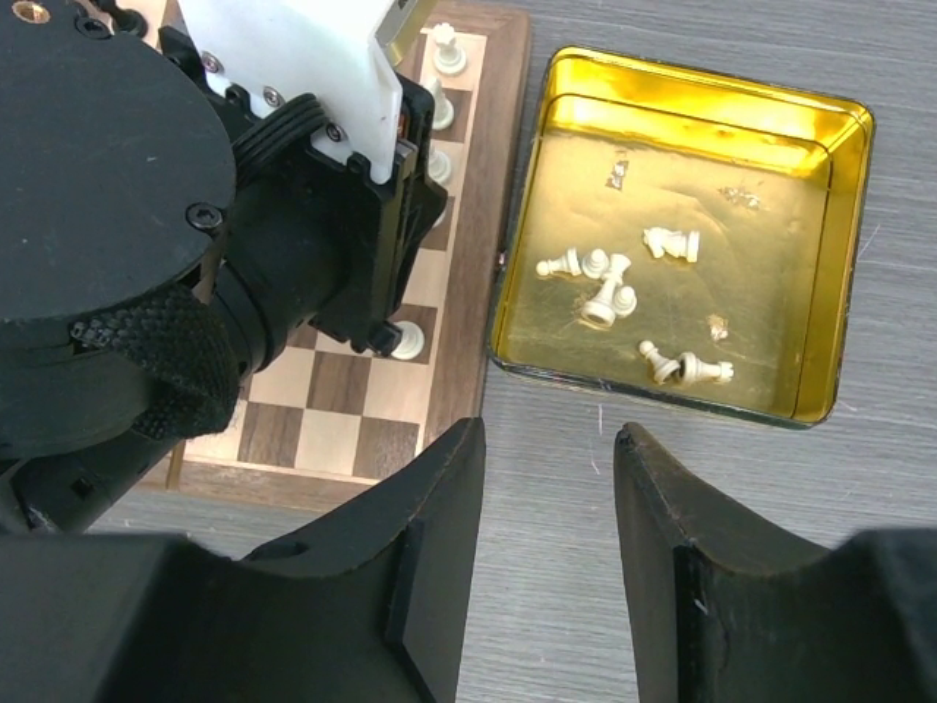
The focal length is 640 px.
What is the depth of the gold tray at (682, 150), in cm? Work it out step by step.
Actual size ≈ 17.9 cm
Edge pixels: (523, 205), (850, 269)
Size in pixels = √((850 − 523)² + (269 − 205)²) = 333 px
Distance from the camera = focal length × actual size / size in pixels = 640 × 17.9 / 333 = 34.4 cm
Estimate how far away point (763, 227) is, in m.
0.363
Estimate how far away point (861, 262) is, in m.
0.365
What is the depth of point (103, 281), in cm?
9.2
